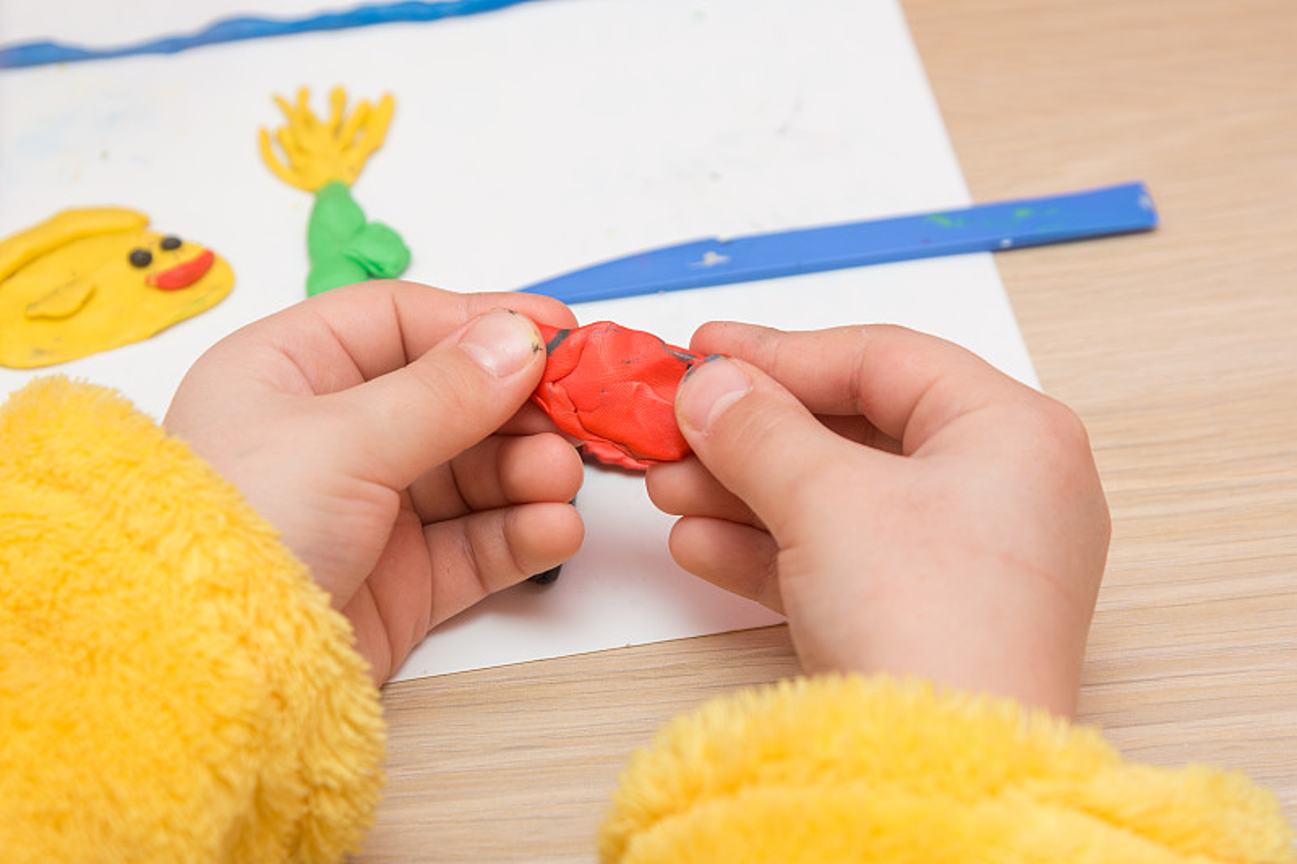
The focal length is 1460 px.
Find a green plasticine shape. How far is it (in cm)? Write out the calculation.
Pixel: (349, 243)
Opposite edges: (312, 208), (391, 278)
Size in pixels = √((391 - 312)² + (278 - 208)²) = 106 px
Real size ≈ 2.1 cm
Distance from the camera = focal length × real size / size in pixels = 1460 × 2.1 / 106 = 28.9 cm
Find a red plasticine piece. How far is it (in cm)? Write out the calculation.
Pixel: (615, 393)
Opposite edges: (539, 326), (688, 453)
Size in pixels = √((688 - 539)² + (453 - 326)²) = 196 px
Real size ≈ 3.2 cm
Distance from the camera = focal length × real size / size in pixels = 1460 × 3.2 / 196 = 23.8 cm
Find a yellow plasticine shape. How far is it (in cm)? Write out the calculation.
Pixel: (326, 140)
Opposite edges: (266, 162), (394, 109)
Size in pixels = √((394 - 266)² + (162 - 109)²) = 139 px
Real size ≈ 3.0 cm
Distance from the camera = focal length × real size / size in pixels = 1460 × 3.0 / 139 = 31.5 cm
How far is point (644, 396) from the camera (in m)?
0.240
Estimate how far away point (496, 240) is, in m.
0.300
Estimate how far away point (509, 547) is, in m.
0.246
